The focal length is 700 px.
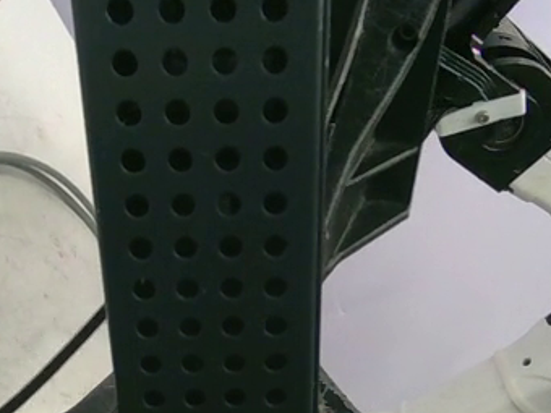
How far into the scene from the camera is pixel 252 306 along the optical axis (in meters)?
0.083

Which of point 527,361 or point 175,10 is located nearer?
point 175,10

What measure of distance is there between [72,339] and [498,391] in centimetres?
33.0

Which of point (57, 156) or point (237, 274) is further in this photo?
point (57, 156)

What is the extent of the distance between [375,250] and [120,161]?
31.33 inches

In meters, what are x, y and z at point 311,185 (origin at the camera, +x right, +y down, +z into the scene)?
(0.004, -0.002, 0.079)

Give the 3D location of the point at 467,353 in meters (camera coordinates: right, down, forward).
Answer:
(0.238, 0.183, 0.861)

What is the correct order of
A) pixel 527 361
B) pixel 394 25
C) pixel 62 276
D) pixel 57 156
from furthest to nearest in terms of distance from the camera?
pixel 57 156, pixel 62 276, pixel 527 361, pixel 394 25

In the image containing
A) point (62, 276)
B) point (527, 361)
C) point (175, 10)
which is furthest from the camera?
point (62, 276)

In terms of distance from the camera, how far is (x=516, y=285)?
2.731 feet

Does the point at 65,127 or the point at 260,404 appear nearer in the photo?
the point at 260,404

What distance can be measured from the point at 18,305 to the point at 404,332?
1.702ft

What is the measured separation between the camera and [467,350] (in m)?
0.861

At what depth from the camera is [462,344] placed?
86.0cm

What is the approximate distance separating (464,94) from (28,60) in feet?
1.642

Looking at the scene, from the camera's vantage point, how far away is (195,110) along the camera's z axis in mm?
75

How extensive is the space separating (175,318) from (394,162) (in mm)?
168

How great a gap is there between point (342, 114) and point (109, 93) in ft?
0.479

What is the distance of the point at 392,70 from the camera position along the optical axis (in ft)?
0.707

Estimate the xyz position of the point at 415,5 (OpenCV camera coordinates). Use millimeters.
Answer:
(41, -58, 214)

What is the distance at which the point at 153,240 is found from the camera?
79mm

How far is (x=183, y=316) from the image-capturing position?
8.3 centimetres

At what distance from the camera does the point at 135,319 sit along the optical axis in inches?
3.24
